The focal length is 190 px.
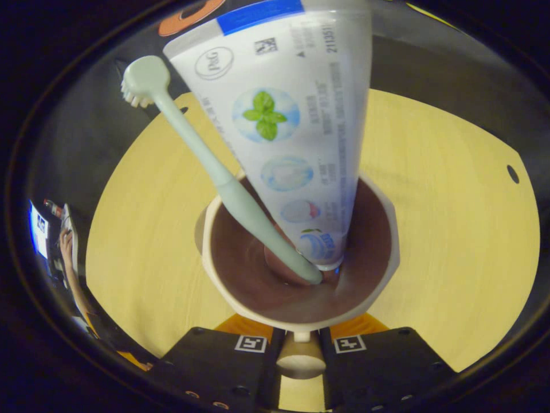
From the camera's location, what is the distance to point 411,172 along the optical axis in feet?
0.557

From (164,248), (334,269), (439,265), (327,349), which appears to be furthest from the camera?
(164,248)

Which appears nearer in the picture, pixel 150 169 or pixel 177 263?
pixel 177 263

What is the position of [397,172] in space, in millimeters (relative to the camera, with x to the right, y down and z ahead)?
(139, -46, 174)

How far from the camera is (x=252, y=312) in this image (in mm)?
62

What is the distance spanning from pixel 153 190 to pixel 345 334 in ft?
1.058

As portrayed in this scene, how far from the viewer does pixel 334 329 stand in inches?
2.70

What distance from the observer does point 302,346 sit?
0.198ft

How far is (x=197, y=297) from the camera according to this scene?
0.593ft

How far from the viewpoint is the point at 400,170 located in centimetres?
17.5

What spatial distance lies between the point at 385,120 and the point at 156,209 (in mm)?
373

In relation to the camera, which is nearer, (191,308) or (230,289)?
(230,289)

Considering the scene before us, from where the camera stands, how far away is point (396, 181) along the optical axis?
172 mm

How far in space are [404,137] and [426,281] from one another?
21.1 centimetres

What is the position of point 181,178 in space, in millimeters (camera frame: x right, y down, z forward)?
(-141, -47, 245)

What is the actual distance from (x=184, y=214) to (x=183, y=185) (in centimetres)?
5.0

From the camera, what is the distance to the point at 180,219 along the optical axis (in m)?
0.221
